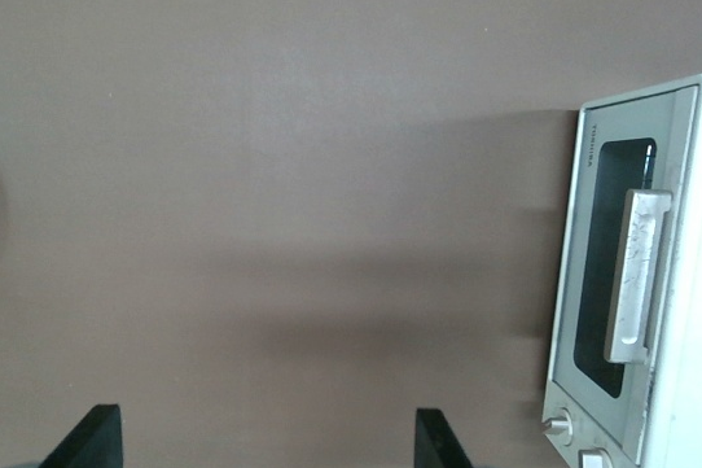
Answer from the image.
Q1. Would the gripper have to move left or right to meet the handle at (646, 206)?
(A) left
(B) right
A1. (B)

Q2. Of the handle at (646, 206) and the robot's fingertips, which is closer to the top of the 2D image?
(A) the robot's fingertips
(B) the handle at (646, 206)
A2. (B)

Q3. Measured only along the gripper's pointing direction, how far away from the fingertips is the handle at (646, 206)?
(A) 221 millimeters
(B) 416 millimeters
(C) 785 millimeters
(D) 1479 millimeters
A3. (A)

